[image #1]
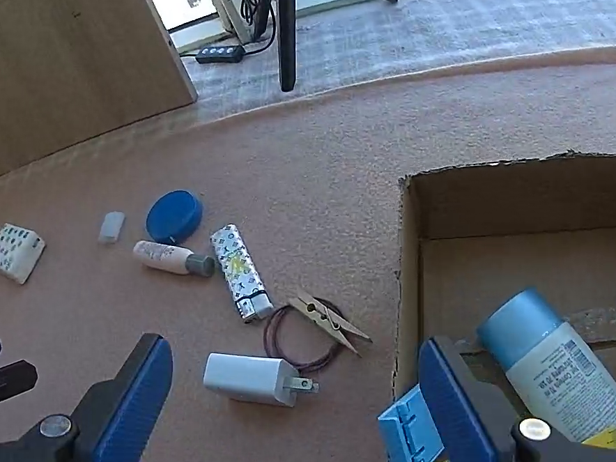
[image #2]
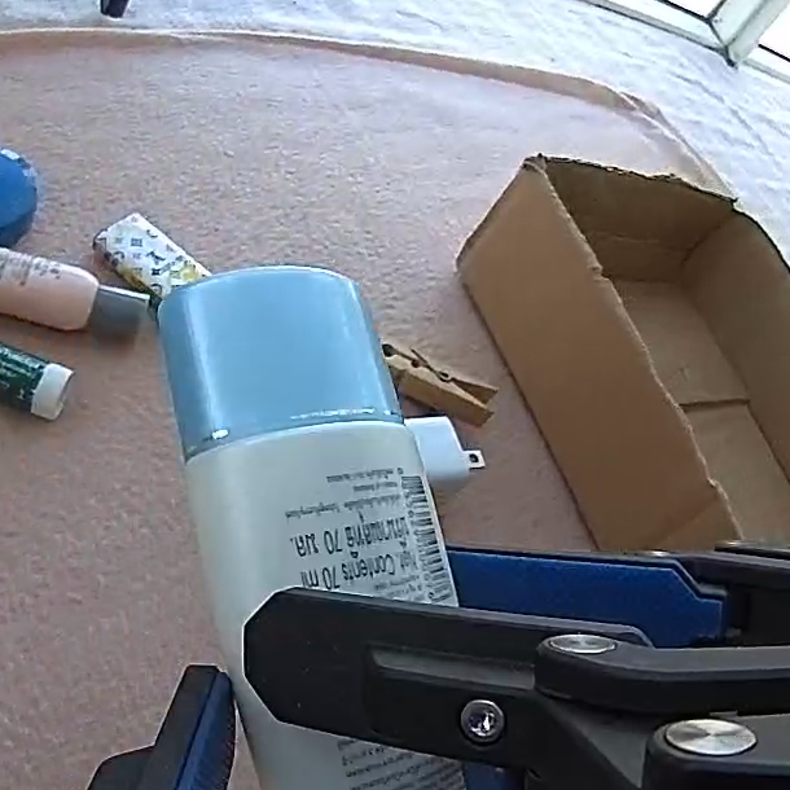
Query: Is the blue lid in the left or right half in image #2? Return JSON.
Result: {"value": "left"}
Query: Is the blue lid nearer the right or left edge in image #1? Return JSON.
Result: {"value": "left"}
